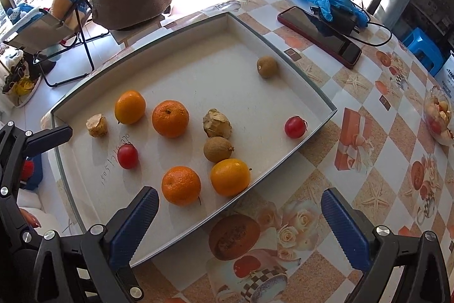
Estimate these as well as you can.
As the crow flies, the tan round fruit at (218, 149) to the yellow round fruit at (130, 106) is ten centimetres.
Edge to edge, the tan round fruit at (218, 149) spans three centimetres.
